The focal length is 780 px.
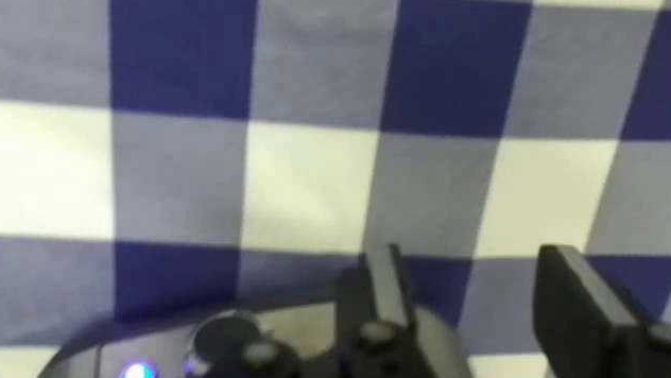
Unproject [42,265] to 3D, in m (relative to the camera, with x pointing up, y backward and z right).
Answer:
(-0.024, -0.237, -0.090)

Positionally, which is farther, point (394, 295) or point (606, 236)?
point (606, 236)

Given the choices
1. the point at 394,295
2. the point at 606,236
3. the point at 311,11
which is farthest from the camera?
the point at 606,236

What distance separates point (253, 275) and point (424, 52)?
0.291 feet

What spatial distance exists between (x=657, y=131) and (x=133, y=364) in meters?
0.176

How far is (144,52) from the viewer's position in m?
0.212

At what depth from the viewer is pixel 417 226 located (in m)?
0.251

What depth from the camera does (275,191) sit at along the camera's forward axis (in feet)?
0.779

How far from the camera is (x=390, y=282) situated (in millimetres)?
152

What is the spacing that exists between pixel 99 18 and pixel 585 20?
0.445 ft

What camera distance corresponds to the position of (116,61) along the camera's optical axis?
212 mm

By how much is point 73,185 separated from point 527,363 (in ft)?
0.562

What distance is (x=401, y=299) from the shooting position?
0.144 metres

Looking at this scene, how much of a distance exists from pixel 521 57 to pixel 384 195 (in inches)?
2.28

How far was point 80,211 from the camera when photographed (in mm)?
231

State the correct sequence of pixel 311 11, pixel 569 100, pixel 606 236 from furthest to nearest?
1. pixel 606 236
2. pixel 569 100
3. pixel 311 11

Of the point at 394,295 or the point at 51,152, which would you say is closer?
the point at 394,295

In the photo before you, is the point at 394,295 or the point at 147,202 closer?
the point at 394,295

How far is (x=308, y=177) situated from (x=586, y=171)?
0.090 meters

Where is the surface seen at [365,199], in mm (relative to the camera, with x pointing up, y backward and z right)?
(-3, -243, 9)

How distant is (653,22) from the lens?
23.0 centimetres

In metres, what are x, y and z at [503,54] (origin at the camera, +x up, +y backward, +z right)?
(0.039, -0.228, 0.049)

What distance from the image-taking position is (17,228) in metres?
0.230
